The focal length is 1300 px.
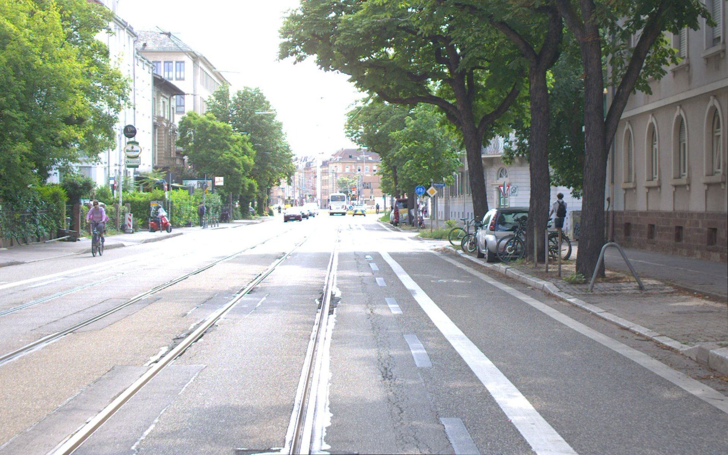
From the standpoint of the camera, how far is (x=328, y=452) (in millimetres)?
8065

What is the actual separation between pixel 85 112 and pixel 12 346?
35.5m

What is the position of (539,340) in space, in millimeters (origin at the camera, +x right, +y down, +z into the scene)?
(2040, 1336, 14900)

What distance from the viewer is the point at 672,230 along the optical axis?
116 ft

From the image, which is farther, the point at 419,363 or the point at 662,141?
the point at 662,141

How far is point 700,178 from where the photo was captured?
3261 cm

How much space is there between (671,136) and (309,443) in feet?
94.7

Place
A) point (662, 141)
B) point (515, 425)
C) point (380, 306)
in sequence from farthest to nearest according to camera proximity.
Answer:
point (662, 141), point (380, 306), point (515, 425)

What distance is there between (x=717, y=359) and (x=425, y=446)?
539cm

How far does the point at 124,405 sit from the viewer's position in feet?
32.8

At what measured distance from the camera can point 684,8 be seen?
74.8 feet

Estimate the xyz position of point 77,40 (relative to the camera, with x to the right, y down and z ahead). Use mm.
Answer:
(-10122, -6468, 46363)

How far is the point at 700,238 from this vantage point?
32679mm

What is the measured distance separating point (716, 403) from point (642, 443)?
2.05 meters

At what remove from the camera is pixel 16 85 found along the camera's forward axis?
4324cm

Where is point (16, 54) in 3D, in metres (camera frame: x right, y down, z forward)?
(-11.30, -5.46, 42.48)

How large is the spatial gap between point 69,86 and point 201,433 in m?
37.8

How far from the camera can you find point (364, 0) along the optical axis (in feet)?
138

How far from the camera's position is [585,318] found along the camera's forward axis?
18010 millimetres

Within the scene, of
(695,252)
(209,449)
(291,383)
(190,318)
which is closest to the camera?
(209,449)

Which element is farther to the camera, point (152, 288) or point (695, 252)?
point (695, 252)

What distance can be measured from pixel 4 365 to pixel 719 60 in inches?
893

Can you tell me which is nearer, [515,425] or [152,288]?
[515,425]
